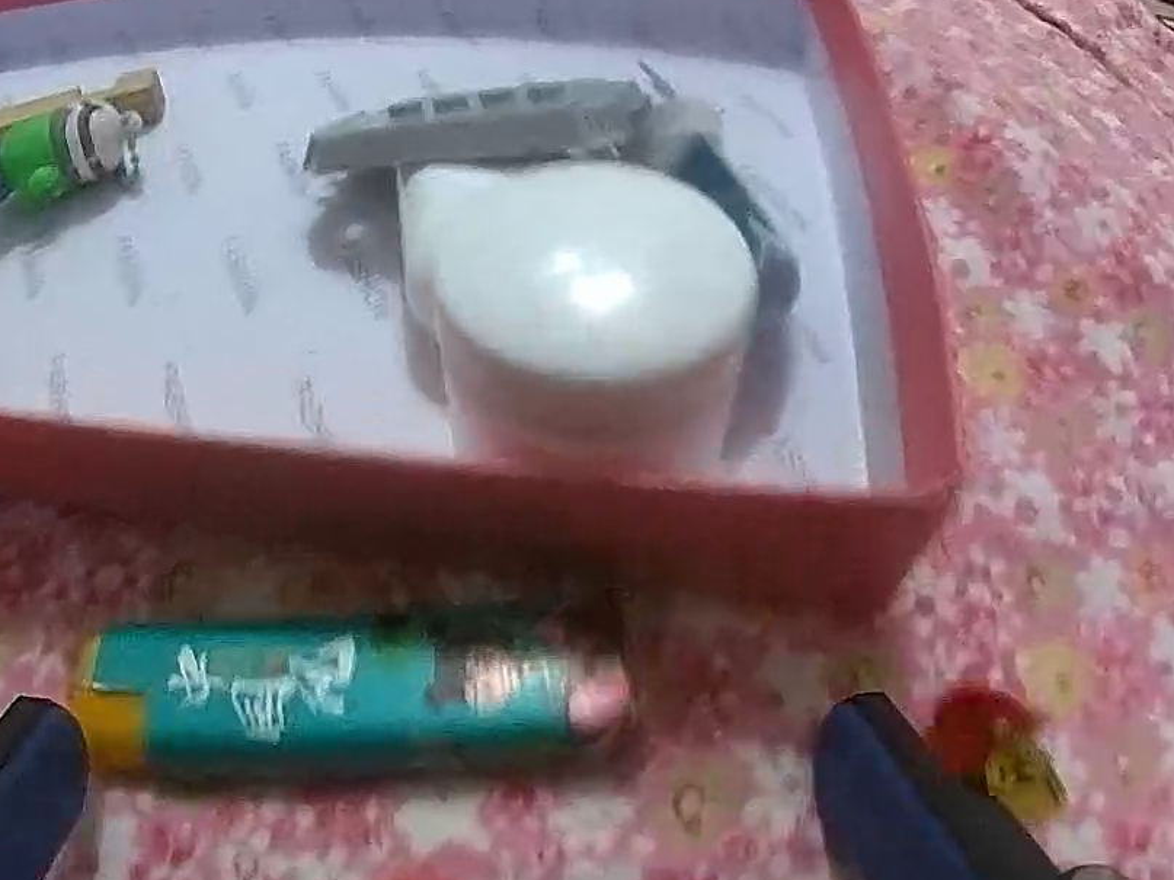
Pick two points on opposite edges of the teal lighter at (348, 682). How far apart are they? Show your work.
Real size ≈ 2.2 cm
Opposite edges: (346, 617), (353, 782)
Size in the image = √((353 - 346)² + (782 - 617)²) = 165 px
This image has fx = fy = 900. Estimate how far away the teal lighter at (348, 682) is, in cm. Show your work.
Depth = focal length × real size / size in the image = 900 × 2.2 / 165 = 12.0 cm
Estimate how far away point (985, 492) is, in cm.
12.9
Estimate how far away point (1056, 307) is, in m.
0.147
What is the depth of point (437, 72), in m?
0.214
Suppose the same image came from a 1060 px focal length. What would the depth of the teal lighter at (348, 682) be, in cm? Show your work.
Depth = focal length × real size / size in the image = 1060 × 2.2 / 165 = 14.1 cm
